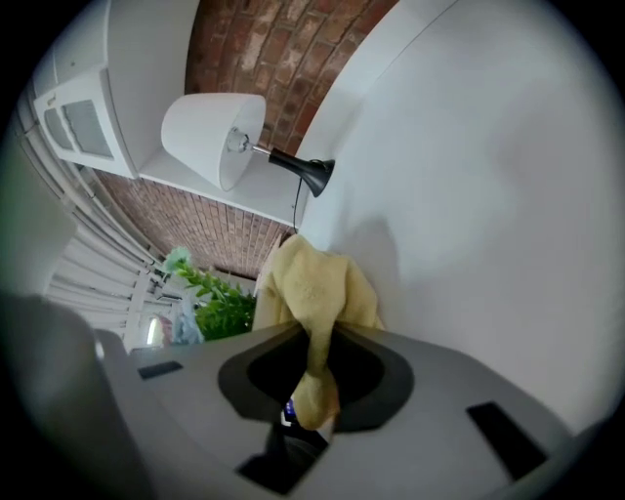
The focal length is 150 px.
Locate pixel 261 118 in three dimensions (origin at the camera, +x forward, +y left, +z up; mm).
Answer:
(284, 139, 327)

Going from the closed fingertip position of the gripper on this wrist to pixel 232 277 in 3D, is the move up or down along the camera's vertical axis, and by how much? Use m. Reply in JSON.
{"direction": "down", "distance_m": 0.388}

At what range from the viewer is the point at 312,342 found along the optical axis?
9.3 cm

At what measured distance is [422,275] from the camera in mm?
85

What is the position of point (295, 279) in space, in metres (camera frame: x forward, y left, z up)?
(0.106, 0.016, -0.022)

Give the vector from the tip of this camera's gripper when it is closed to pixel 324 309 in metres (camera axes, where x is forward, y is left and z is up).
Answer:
(-0.010, -0.012, 0.012)

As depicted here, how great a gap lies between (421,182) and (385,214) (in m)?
0.044

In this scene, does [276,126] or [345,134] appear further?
[276,126]

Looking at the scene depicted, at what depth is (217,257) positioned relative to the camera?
1670 millimetres

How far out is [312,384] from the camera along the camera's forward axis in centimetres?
9.6

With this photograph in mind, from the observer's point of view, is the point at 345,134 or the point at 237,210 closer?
the point at 345,134

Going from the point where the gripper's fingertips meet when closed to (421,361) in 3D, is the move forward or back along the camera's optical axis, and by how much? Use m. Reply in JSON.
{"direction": "back", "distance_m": 0.060}

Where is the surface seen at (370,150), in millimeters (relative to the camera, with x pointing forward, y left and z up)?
(180, -76, 140)

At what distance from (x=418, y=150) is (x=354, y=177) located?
10.8 cm

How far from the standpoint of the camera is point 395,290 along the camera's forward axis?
0.336 ft

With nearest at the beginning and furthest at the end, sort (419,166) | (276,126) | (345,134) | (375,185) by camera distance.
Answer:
1. (419,166)
2. (375,185)
3. (345,134)
4. (276,126)

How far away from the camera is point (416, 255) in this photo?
9.3 cm

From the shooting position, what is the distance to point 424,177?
0.098 metres

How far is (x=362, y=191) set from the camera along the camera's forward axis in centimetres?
17.6

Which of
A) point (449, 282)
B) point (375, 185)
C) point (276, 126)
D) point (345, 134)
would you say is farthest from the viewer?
point (276, 126)

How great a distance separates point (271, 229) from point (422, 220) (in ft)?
3.296

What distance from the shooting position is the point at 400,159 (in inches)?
4.93

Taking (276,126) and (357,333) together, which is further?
(276,126)

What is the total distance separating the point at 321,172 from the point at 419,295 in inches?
11.89

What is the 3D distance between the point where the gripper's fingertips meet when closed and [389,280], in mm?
70

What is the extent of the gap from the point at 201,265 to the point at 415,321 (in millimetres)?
2863

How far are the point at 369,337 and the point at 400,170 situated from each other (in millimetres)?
146
